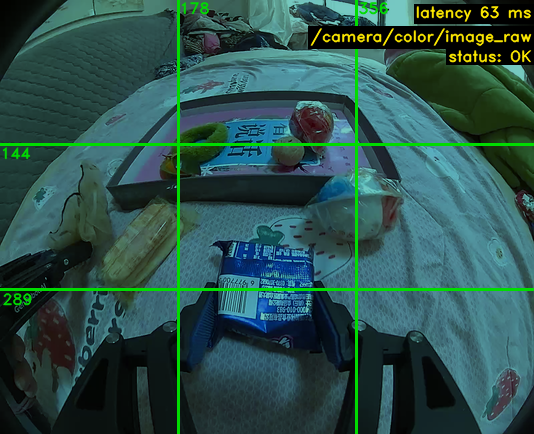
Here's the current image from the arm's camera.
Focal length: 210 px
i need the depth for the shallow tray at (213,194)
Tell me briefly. That's 17.2 centimeters.
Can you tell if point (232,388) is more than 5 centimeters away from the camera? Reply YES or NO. YES
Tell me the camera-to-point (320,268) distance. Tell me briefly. That's 13.1 centimeters.
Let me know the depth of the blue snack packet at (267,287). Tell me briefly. 10.0 centimeters, roughly.
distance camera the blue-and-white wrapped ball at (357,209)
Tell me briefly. Maybe 11.3 centimeters.
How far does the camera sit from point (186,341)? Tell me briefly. That's 6.8 centimeters.
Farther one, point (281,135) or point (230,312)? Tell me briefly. Point (281,135) is further away.
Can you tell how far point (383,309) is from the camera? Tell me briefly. Roughly 11.2 centimeters from the viewpoint.
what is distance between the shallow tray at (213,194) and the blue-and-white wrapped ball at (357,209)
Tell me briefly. It's about 11.8 centimeters.
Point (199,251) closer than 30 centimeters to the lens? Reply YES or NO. YES
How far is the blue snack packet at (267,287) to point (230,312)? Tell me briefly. My estimate is 2.2 centimeters.
